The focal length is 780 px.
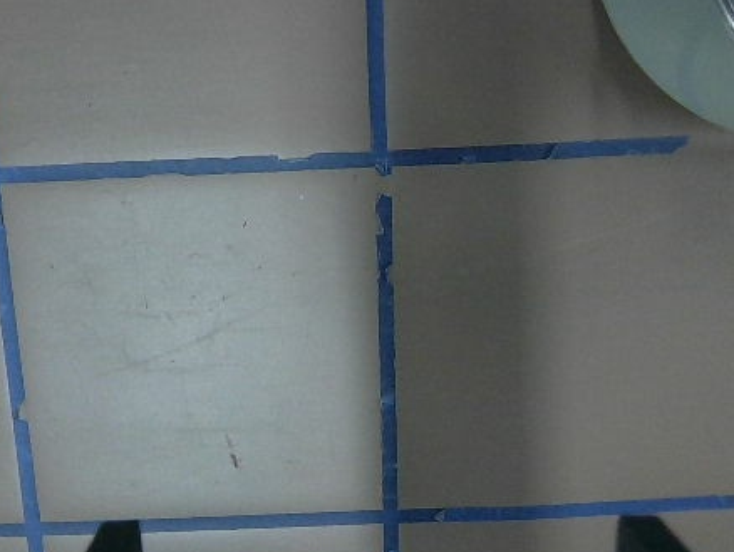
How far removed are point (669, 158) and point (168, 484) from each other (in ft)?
1.24

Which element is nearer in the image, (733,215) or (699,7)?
(699,7)

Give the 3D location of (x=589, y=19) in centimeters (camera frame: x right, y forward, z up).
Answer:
(12.8, 45.8, 14.9)

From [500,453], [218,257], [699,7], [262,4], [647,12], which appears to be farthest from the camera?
[500,453]

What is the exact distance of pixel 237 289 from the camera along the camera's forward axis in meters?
0.48

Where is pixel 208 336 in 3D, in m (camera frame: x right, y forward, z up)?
(-0.100, 0.487, -0.038)

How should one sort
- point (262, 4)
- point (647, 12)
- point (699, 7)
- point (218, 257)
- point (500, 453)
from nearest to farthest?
1. point (699, 7)
2. point (647, 12)
3. point (262, 4)
4. point (218, 257)
5. point (500, 453)

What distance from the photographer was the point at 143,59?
0.45 meters

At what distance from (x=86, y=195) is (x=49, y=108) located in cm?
5.5

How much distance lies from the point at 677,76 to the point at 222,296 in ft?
0.93

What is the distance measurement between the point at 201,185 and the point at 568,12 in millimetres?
238

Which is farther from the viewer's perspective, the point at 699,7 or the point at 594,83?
the point at 594,83

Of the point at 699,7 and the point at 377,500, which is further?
the point at 377,500

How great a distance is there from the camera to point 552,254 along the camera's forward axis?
48.9 cm

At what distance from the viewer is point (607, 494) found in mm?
529

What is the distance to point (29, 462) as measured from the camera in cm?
50.0

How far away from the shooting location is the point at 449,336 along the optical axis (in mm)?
497

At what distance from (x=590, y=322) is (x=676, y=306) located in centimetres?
5.4

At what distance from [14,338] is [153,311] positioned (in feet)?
0.30

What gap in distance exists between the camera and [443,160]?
0.47m

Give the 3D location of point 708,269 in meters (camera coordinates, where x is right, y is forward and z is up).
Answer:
(0.210, 0.497, 0.004)

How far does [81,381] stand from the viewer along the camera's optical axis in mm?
489

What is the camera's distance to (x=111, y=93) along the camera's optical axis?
449 millimetres
